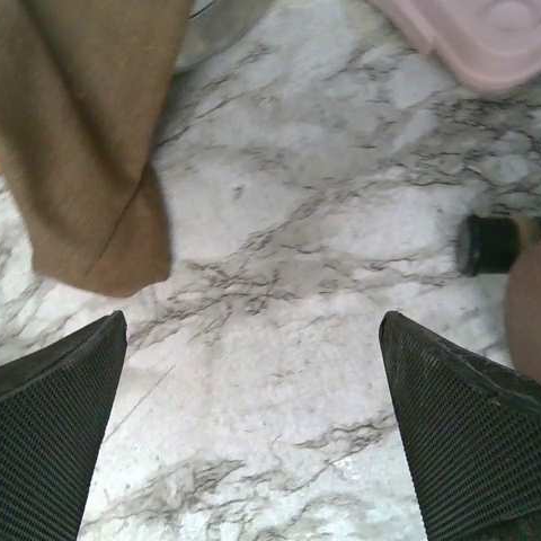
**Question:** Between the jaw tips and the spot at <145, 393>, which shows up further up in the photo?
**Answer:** The jaw tips are further up in the photo.

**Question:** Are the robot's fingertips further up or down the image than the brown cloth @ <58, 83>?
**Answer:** In the image, the robot's fingertips appear further down.

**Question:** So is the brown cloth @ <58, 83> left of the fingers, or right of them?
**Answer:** Left, that's it.

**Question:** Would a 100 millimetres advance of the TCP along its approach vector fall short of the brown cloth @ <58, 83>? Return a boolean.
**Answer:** True

